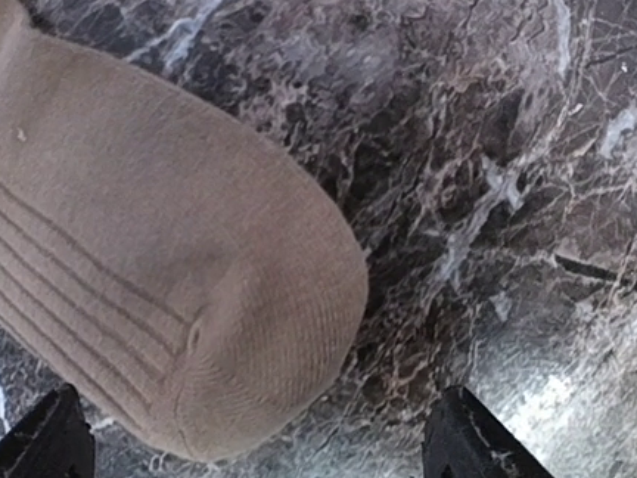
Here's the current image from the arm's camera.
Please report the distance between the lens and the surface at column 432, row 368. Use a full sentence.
Seen from the camera, the surface at column 432, row 368 lies at a depth of 11.0 cm.
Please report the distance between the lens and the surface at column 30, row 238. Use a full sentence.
Seen from the camera, the surface at column 30, row 238 lies at a depth of 11.4 cm.
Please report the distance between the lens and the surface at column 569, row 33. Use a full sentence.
Seen from the camera, the surface at column 569, row 33 lies at a depth of 9.9 cm.
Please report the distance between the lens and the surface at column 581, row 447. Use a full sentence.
Seen from the camera, the surface at column 581, row 447 lies at a depth of 10.8 cm.
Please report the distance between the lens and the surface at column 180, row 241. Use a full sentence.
Seen from the camera, the surface at column 180, row 241 lies at a depth of 10.7 cm.
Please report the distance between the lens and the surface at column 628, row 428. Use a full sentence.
Seen from the camera, the surface at column 628, row 428 lies at a depth of 10.6 cm.
